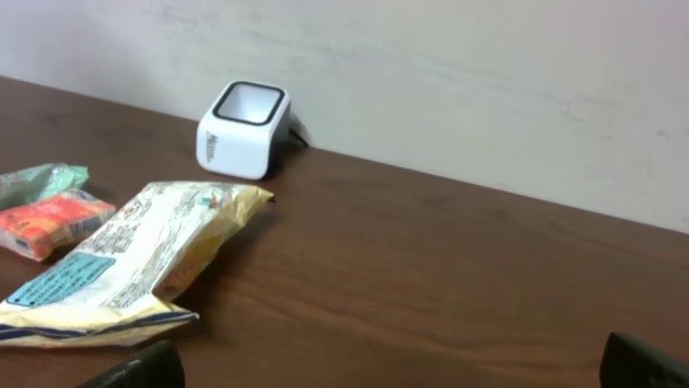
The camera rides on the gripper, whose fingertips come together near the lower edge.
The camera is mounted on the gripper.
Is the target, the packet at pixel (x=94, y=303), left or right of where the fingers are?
left

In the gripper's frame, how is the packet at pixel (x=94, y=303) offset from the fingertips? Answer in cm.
left by 17.6 cm, then down by 7.3 cm, then forward by 13.1 cm

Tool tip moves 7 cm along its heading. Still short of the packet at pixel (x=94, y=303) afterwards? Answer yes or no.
yes

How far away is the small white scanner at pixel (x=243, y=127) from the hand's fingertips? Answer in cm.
44.9 cm

